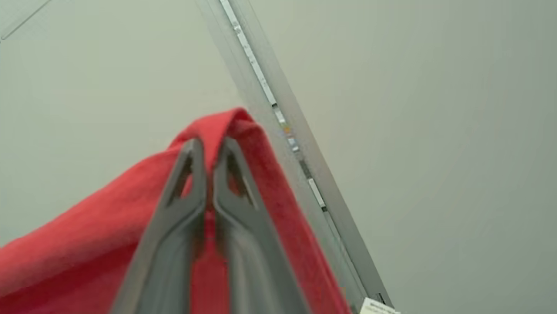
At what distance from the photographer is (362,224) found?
637 mm

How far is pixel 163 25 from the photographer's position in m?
0.629

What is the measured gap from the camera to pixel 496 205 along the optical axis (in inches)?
23.50

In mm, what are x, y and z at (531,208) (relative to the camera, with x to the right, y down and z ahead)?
(334, 67, 589)

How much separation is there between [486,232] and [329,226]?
0.211 meters

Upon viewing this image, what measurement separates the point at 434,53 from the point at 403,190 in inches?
7.96

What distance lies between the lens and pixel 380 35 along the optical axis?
58.3 centimetres

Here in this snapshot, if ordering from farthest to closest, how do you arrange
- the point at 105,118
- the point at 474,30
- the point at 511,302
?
the point at 105,118 → the point at 511,302 → the point at 474,30

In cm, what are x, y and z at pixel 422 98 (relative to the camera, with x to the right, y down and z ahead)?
(20.3, -8.6, 58.9)

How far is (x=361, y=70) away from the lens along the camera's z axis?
0.597 m

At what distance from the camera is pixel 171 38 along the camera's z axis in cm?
63.1

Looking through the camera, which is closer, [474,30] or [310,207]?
[474,30]

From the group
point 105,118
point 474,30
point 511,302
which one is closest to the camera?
point 474,30

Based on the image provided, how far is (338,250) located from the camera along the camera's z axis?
65.2 cm

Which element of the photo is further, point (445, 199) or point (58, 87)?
point (58, 87)

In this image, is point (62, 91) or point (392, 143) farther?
point (62, 91)

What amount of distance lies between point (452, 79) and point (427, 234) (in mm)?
226

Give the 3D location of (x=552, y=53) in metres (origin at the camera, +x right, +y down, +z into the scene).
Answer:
(0.353, -0.136, 0.552)

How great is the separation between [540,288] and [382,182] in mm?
244

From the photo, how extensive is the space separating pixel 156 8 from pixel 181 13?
5.1cm

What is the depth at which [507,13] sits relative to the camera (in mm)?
553

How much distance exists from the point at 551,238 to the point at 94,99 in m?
0.747

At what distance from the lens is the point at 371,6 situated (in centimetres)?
57.7
